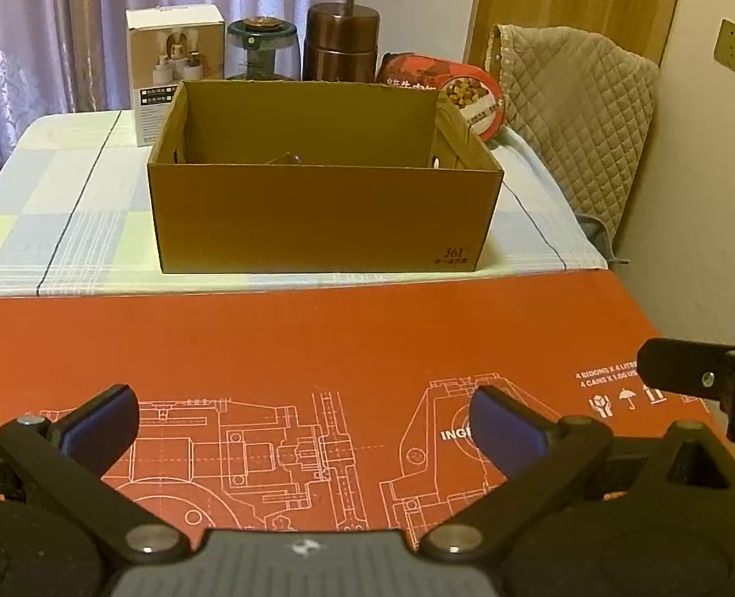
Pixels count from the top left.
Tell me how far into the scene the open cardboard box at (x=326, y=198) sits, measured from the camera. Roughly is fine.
461 mm
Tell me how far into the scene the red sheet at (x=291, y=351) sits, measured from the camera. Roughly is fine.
450 mm
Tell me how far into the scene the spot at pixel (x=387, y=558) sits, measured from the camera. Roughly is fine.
59 mm
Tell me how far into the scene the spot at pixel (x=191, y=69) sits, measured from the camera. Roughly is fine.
624 mm
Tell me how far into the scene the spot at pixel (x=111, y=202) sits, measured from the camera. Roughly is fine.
566 mm
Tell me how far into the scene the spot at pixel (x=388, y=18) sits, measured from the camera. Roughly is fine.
1159 mm
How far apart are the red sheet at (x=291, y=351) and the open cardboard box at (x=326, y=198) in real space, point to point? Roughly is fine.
140 mm
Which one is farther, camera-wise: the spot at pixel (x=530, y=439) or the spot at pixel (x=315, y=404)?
The spot at pixel (x=315, y=404)
